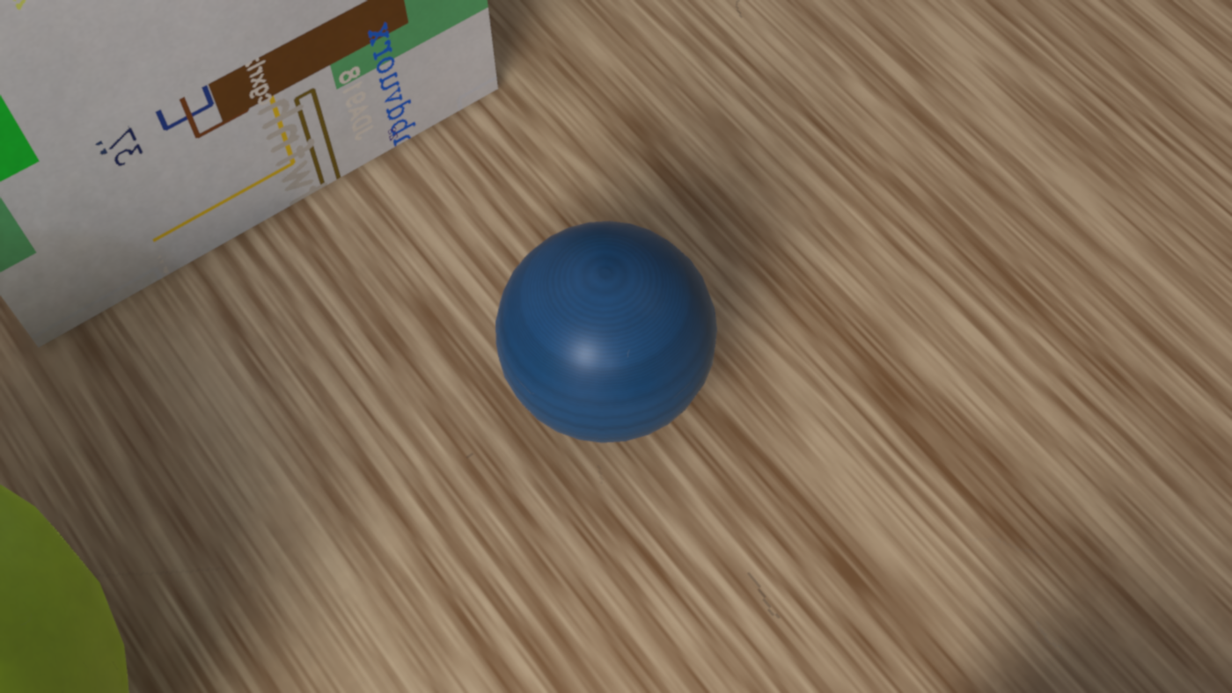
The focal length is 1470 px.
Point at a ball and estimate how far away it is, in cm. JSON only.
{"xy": [605, 331], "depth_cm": 20.7}
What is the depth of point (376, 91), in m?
0.246
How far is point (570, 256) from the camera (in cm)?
21.2
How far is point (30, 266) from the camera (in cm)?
22.6
